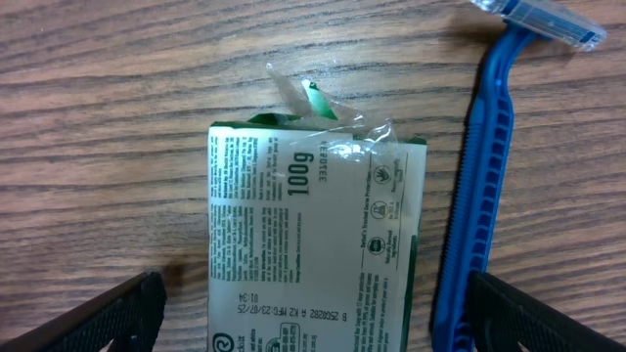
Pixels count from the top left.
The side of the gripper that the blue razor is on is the right.
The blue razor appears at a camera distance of 9.6 centimetres.
